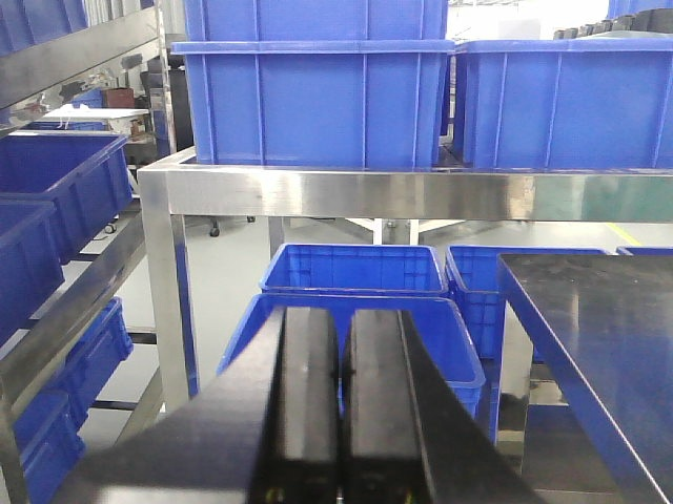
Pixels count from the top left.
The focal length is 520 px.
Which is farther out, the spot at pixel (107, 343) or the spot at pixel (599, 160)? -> the spot at pixel (107, 343)
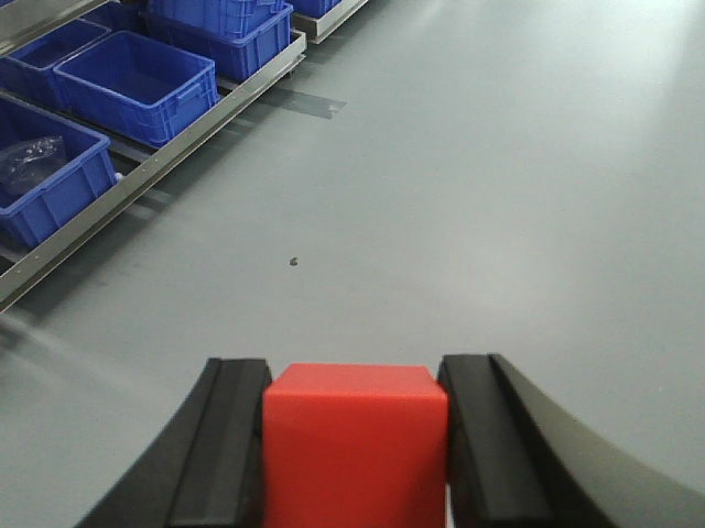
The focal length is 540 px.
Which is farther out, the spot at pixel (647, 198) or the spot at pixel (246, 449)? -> the spot at pixel (647, 198)
